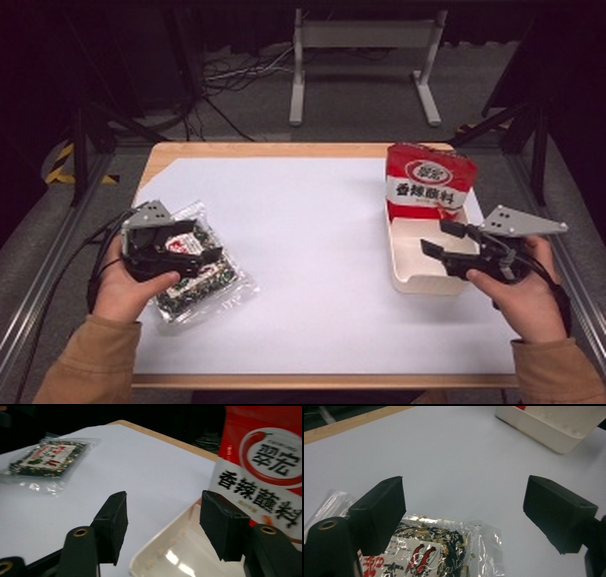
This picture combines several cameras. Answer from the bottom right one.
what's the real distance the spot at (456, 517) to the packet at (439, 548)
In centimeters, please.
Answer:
5.6 cm or so.
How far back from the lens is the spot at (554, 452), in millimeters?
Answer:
Maybe 362 mm.
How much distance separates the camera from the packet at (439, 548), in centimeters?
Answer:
Depth: 20.0 cm.
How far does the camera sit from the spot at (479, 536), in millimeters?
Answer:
Looks like 222 mm.
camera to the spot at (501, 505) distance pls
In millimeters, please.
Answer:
Its depth is about 264 mm.
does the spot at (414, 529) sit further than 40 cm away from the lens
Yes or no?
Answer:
no
